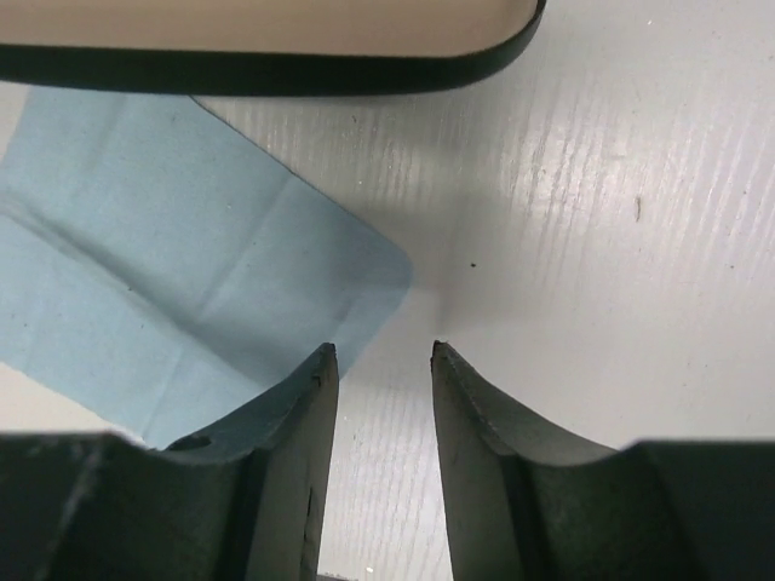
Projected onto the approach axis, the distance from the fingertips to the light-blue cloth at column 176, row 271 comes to 3 centimetres.
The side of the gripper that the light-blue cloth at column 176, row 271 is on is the left.
